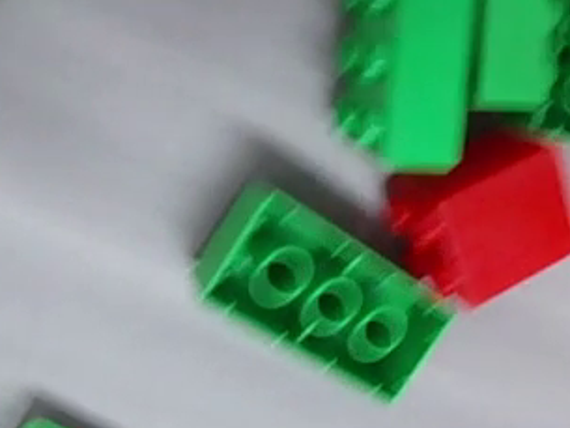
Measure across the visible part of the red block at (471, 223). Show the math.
Real size: about 5.0 cm
Opposite edges: (404, 258), (566, 176)
Apparent size = sqrt((566 - 404)^2 + (258 - 176)^2) = 182 px
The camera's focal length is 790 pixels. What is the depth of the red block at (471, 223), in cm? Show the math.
Distance = focal length * real size / apparent size = 790 * 5.0 / 182 = 21.7 cm
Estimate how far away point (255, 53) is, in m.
0.199
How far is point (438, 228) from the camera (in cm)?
19.6
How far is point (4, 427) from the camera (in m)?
0.206
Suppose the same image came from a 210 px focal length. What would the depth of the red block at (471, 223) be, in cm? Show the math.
Distance = focal length * real size / apparent size = 210 * 5.0 / 182 = 5.8 cm
